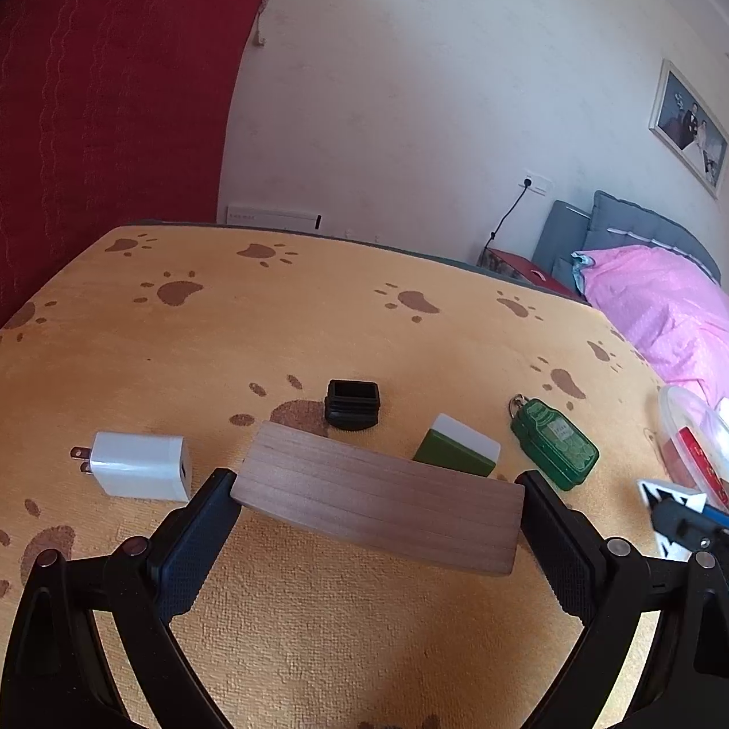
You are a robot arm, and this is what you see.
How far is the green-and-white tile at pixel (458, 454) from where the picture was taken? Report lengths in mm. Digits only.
170

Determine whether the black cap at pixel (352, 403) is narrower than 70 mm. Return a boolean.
true

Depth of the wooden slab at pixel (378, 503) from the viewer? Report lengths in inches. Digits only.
3.9

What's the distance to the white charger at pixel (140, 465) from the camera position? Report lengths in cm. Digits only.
11.5

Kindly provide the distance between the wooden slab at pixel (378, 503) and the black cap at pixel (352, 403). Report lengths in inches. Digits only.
3.5

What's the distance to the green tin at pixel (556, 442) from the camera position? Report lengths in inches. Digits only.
8.0

